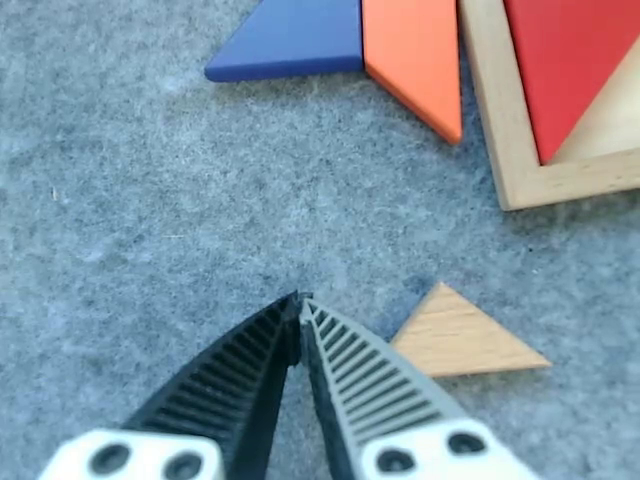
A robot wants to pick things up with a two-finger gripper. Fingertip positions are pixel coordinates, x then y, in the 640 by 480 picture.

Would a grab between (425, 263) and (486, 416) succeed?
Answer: No

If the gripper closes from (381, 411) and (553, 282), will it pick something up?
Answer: Yes

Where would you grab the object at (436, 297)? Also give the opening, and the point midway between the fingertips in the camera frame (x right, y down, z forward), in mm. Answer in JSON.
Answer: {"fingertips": [[426, 423], [487, 245]], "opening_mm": 50, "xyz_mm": [36, 25, 120]}

